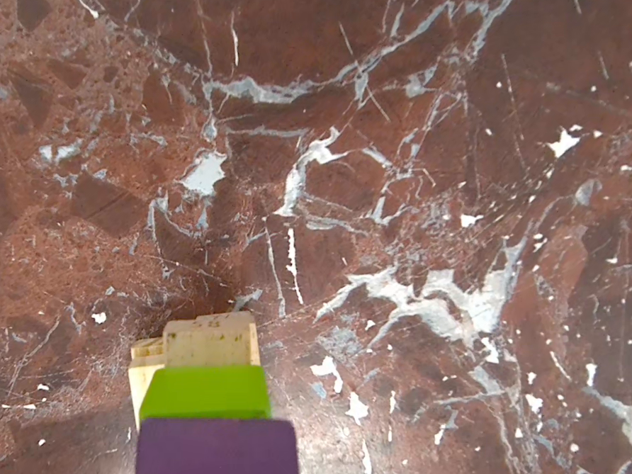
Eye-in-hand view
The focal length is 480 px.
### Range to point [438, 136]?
232 mm, roughly.

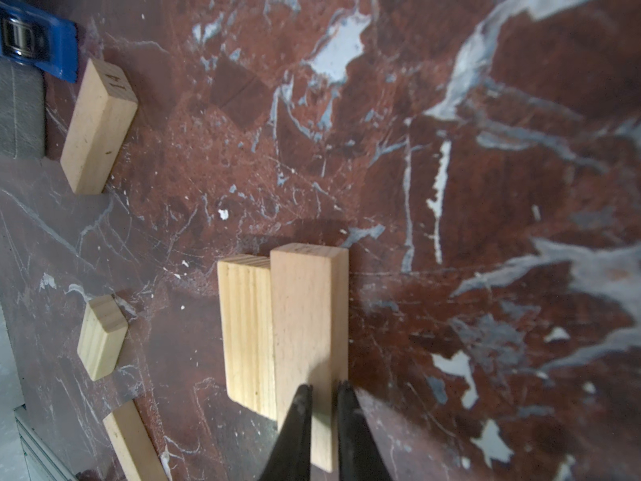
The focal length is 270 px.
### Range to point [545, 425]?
74 mm, roughly.

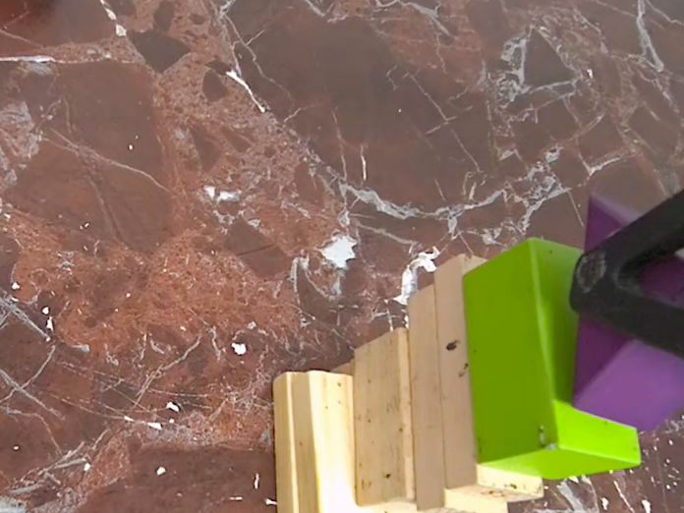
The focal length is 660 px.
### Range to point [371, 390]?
274 mm, roughly.

